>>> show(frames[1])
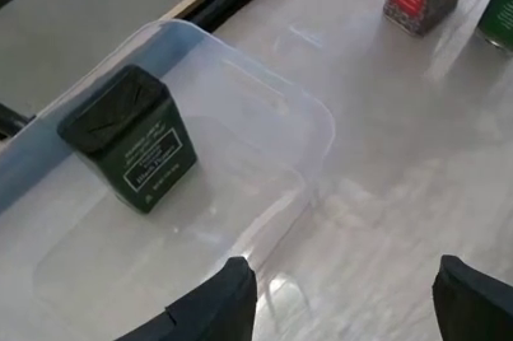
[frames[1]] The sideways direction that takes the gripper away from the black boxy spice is right.
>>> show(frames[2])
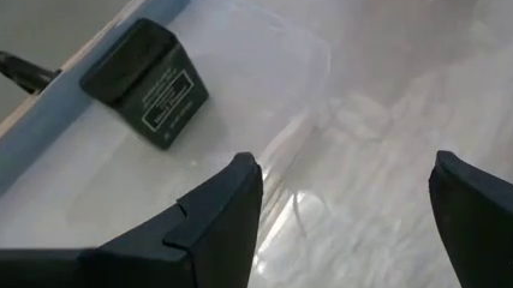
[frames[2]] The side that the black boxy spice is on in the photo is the left.
